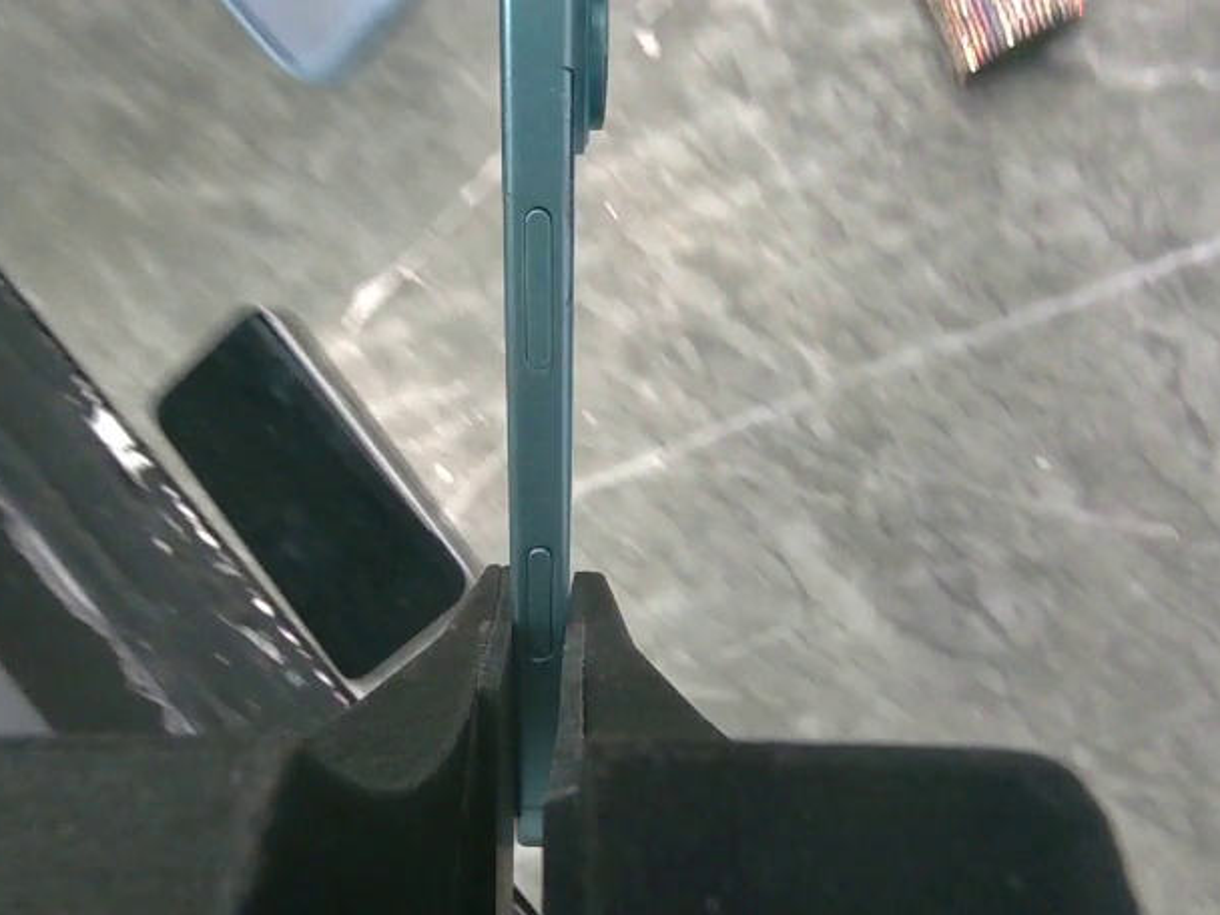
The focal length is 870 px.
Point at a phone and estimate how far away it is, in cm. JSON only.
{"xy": [279, 440], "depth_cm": 34.3}
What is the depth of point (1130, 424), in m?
0.28
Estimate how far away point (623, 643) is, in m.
0.11
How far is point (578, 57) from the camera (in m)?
0.09
